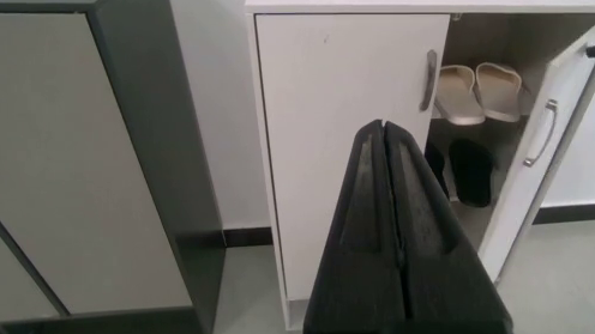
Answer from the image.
<question>I'm curious how wide the dark slipper at column 470, row 158 is. [centimetres]</question>
<answer>About 8.3 centimeters</answer>
<question>Which is more close to camera, the metal handle at column 431, row 54 or the dark slipper at column 470, row 158?</question>
<answer>The metal handle</answer>
